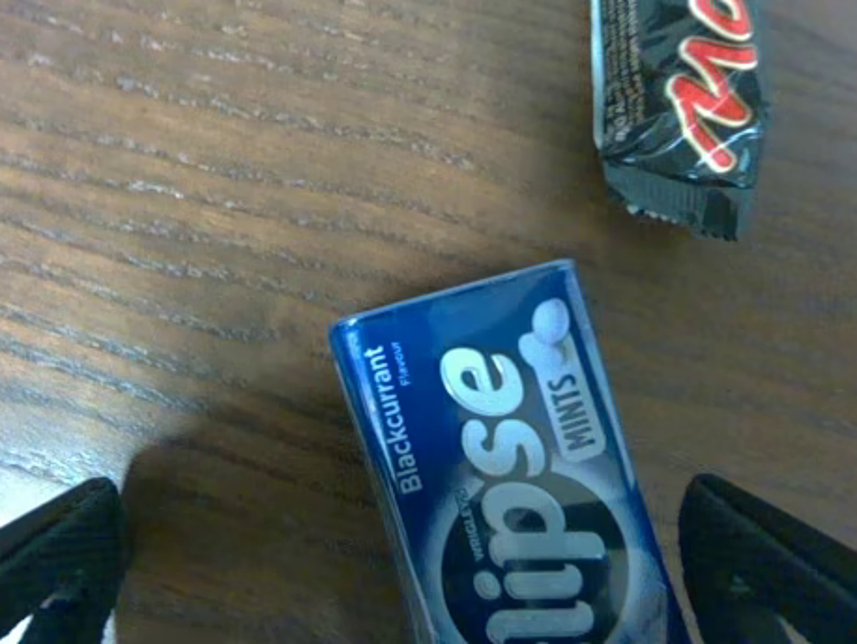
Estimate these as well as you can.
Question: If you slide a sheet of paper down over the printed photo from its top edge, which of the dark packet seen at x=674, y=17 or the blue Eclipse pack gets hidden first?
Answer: the dark packet

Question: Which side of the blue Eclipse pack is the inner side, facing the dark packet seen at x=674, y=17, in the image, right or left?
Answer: right

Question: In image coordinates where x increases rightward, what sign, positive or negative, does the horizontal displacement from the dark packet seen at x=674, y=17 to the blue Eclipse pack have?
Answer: negative

